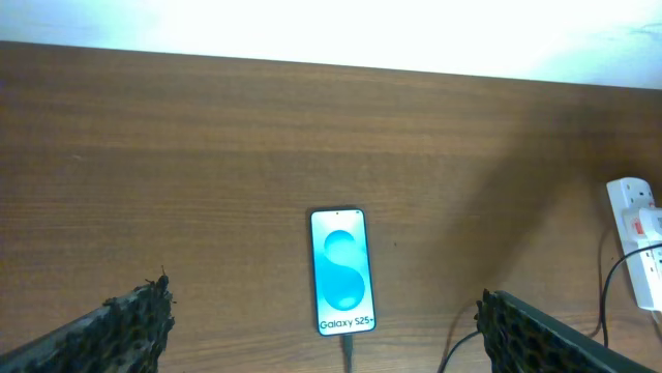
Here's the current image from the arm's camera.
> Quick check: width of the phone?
75 mm
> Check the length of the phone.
159 mm
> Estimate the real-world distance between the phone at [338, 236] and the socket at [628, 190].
494 mm
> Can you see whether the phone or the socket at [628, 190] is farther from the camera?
The socket
